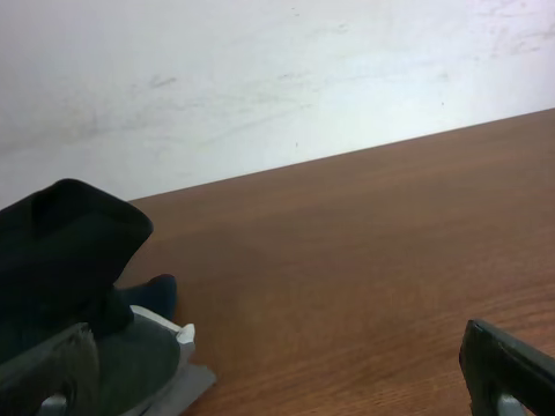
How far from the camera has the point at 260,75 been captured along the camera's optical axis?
1.858ft

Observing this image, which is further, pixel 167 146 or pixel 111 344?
pixel 167 146

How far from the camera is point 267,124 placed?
601mm

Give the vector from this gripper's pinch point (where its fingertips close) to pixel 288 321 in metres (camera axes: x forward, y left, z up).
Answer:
(0.238, -0.010, -0.067)

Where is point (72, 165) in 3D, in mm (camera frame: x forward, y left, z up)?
(574, 313, 65)

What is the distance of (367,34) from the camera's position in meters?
0.57

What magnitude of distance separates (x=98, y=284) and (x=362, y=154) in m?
0.49

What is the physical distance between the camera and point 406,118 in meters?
0.64

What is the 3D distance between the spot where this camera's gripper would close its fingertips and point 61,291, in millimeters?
169

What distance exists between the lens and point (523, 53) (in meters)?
0.63

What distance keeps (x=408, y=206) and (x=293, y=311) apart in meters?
0.22

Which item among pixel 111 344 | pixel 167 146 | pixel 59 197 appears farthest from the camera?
pixel 167 146

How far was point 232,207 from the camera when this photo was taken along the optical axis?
1.761 ft

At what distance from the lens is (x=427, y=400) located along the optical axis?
252 mm

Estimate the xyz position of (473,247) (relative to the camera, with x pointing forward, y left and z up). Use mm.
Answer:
(381, -201, -41)

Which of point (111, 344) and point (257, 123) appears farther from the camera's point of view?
point (257, 123)

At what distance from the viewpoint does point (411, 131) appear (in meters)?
0.65

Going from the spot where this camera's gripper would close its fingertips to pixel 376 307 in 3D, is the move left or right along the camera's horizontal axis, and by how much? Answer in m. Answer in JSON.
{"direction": "right", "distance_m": 0.087}

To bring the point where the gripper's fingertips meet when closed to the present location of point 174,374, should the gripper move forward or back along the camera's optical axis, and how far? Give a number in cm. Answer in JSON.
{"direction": "forward", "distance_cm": 13.4}

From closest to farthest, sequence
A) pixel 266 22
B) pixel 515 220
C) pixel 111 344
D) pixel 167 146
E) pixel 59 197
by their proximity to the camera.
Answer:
pixel 111 344 → pixel 59 197 → pixel 515 220 → pixel 266 22 → pixel 167 146

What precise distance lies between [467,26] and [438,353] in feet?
1.76

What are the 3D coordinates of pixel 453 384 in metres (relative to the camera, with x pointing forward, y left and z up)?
(0.259, -0.124, -0.123)

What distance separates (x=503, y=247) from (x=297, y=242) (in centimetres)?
21.5

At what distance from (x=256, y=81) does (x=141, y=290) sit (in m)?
0.35

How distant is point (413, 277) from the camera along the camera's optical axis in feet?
1.17

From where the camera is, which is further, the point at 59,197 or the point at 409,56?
the point at 409,56

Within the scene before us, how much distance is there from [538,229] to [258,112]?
404 mm
